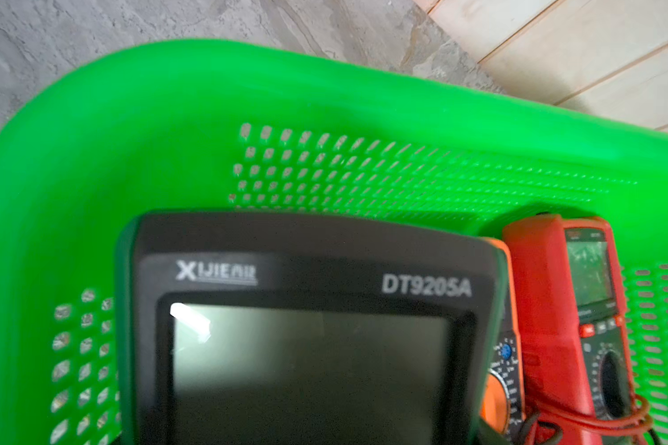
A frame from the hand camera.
(1) Which sideways move, left or right, lines the gripper up with the green basket near 178,124?
Solution: Left
(2) If the goal is to move the gripper away from the red multimeter near 571,300, is the correct sideways direction left or right?
Solution: Left
(3) In the camera image, is the green basket near 178,124 up or down from the red multimeter near 571,300?
Solution: Up
(4) Using the red multimeter near 571,300 as the baseline, is the green basket near 178,124 closer to the camera or farther from it?
Solution: Closer
